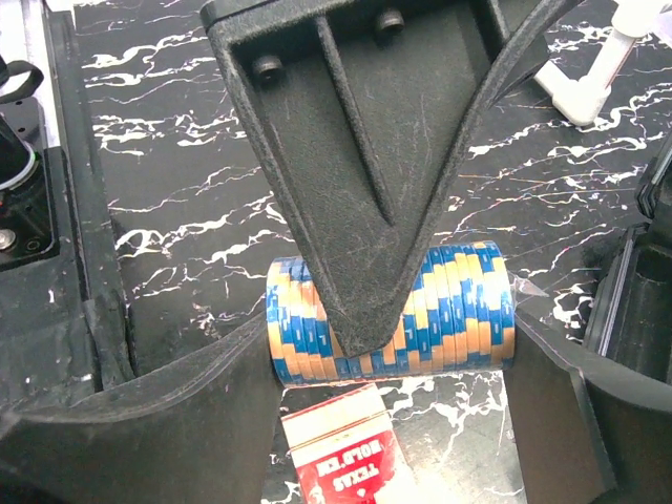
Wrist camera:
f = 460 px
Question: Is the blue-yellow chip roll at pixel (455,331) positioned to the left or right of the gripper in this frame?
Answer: Right

